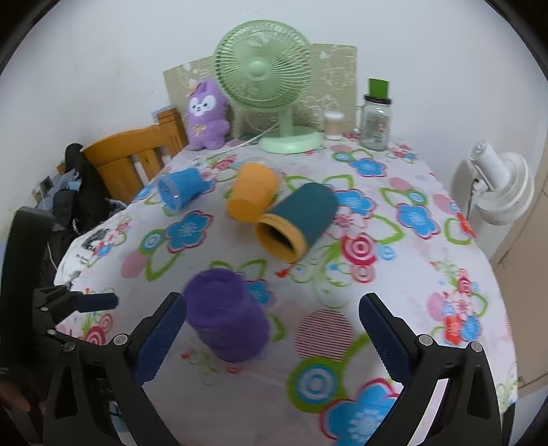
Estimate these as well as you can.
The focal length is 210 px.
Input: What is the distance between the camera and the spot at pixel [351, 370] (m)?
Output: 0.158
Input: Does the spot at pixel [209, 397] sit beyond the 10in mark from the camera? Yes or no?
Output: no
